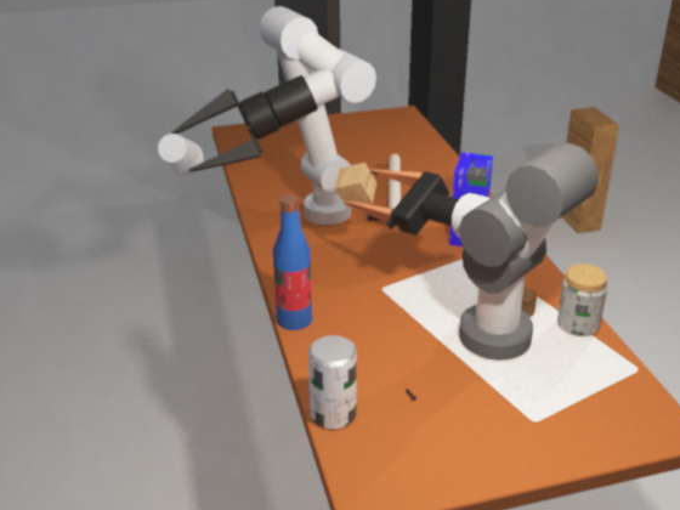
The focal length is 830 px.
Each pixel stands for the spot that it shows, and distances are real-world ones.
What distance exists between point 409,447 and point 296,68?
0.705 m

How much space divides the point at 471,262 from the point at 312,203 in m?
0.508

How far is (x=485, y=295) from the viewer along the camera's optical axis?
1.274 m

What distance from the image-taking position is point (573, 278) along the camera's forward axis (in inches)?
51.42

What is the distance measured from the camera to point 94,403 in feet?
6.993

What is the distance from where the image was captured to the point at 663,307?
2.453 metres

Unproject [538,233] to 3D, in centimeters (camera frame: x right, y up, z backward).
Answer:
(28.4, 3.0, -117.2)

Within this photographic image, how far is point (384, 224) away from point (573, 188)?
609 mm

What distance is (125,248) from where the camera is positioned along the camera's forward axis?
277.2 centimetres

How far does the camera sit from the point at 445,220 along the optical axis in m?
1.267

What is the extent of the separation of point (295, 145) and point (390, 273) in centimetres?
60.0

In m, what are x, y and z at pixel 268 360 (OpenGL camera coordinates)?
(-0.194, -0.287, -2.270)

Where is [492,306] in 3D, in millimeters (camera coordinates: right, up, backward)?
(236, -80, -1273)

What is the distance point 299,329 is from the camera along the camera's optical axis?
1.371 metres

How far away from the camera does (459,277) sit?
149.8 cm

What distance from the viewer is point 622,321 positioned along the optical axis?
239.9cm

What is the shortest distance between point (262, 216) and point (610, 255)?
4.785ft
